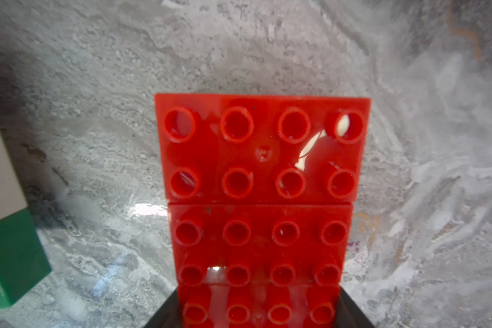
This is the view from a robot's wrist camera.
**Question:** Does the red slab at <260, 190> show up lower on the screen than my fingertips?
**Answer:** no

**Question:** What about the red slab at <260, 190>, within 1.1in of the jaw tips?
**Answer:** no

